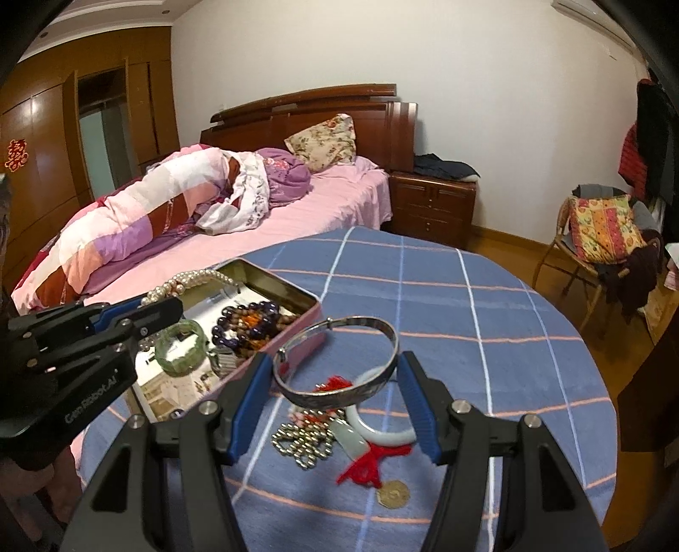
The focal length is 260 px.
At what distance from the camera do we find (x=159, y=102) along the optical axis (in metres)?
1.910

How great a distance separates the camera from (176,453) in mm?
61

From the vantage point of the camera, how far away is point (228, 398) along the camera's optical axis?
3.22 inches

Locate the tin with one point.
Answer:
[306, 323]

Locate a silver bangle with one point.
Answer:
[340,382]

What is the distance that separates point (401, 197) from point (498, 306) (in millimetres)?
1361

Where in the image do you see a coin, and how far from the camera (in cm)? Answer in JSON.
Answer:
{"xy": [395, 495], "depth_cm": 13.7}

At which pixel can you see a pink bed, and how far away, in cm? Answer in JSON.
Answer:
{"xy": [238, 242], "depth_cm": 80.8}

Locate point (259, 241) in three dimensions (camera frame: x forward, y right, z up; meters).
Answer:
(0.804, -0.231, 0.157)

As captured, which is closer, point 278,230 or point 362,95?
point 278,230

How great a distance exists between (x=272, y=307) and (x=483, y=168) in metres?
1.855

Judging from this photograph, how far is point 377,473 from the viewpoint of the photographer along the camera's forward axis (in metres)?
0.146

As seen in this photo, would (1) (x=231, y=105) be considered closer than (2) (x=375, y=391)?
No

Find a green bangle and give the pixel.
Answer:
(180, 346)

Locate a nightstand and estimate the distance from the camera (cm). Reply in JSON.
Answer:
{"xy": [433, 208], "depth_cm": 142.6}

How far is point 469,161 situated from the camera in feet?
4.832

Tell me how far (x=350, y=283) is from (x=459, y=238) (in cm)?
138.3

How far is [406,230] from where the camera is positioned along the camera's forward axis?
1575 millimetres

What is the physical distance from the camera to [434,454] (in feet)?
0.204

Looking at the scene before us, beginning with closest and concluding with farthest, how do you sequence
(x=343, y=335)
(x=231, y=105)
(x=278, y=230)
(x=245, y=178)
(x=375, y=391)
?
(x=375, y=391) → (x=343, y=335) → (x=278, y=230) → (x=245, y=178) → (x=231, y=105)

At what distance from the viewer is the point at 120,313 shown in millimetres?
124

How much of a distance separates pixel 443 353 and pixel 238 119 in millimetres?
2451

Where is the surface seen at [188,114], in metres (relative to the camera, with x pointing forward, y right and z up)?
(2.142, -1.629, 2.007)
